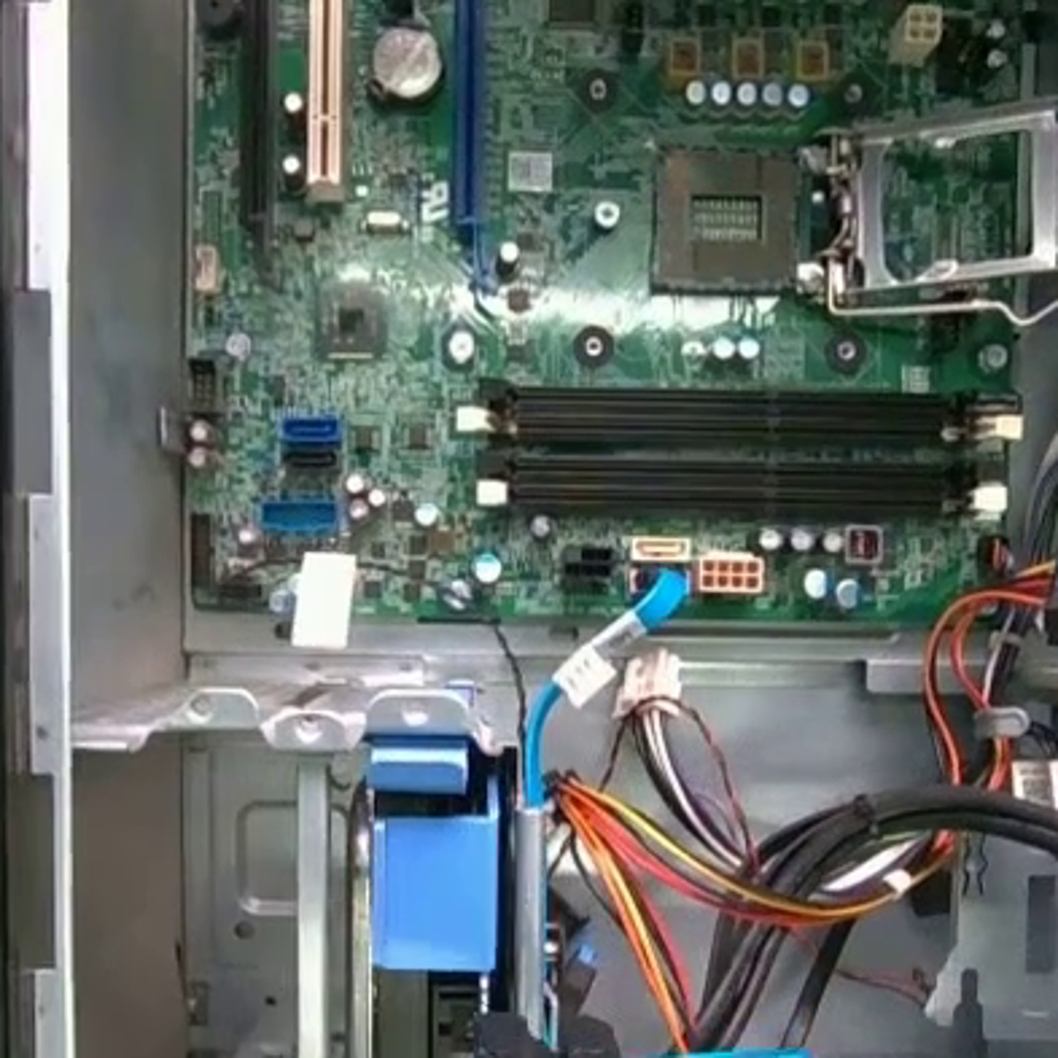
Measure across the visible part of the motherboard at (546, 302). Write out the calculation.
Physical size ≈ 23.6 cm
Endpoints: (186, 297), (991, 309)
Size in pixels = √((991 - 186)² + (309 - 297)²) = 805 px
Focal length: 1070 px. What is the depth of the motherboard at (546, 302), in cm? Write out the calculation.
Distance from the camera = focal length · physical size / size in pixels = 1070 · 23.6 / 805 = 31.4 cm
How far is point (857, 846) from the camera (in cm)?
28.5
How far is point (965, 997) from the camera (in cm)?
28.7
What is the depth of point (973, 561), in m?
0.320
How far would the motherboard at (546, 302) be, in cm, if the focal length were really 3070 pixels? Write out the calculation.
Distance from the camera = focal length · physical size / size in pixels = 3070 · 23.6 / 805 = 90.0 cm
